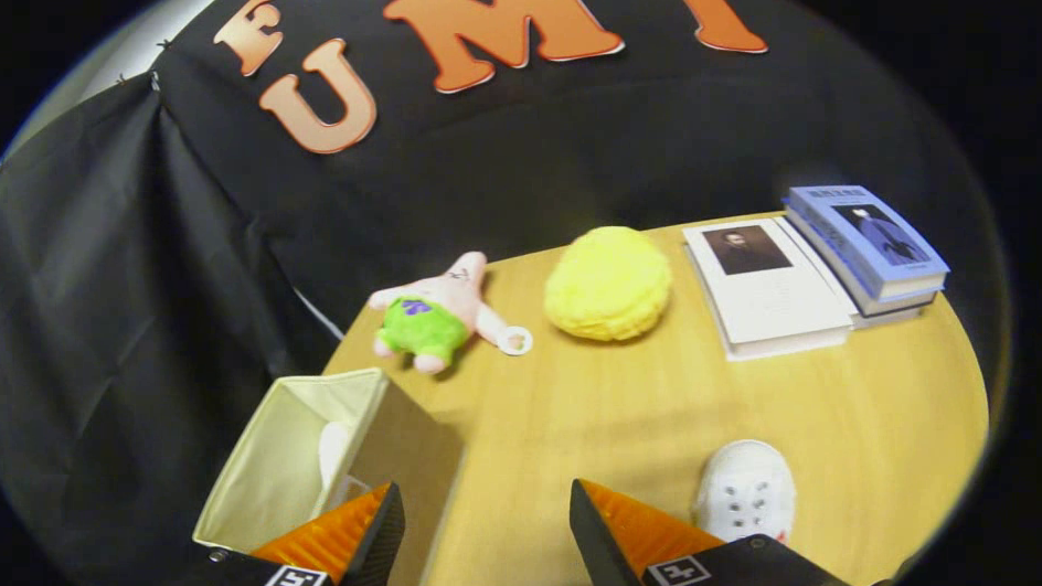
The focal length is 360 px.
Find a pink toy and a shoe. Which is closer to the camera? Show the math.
Pink toy: at (439, 311), depth ≈ 49.0 cm
Shoe: at (743, 508), depth ≈ 18.5 cm
Compare the depths: 18.5 < 49.0
Closer to the camera: shoe
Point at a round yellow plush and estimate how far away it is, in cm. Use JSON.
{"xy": [610, 278], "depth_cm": 37.4}
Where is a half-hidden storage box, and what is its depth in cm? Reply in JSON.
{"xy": [273, 491], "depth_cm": 36.4}
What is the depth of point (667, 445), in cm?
30.4
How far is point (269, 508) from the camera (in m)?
0.35
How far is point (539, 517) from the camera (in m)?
0.30
